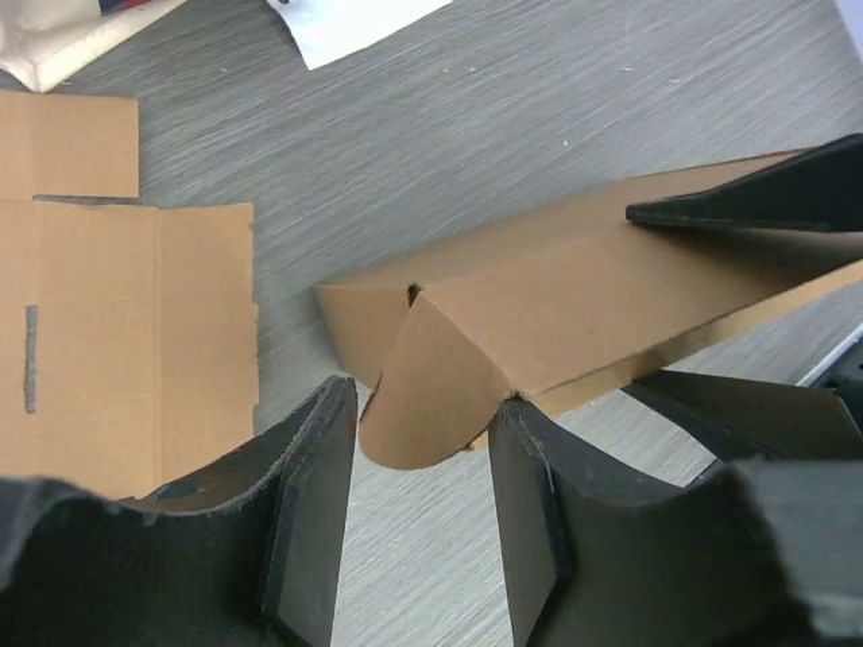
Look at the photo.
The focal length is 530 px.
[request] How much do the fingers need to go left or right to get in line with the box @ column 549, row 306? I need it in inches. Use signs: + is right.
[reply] +1.5
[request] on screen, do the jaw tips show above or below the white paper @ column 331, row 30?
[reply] below
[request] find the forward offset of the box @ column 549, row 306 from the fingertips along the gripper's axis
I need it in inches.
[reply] 0.8
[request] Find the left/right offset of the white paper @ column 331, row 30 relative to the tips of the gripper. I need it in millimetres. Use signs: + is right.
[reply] -63
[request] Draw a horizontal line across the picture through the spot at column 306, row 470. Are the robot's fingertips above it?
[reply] yes
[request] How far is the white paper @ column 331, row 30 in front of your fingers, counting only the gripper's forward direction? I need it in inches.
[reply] 11.8
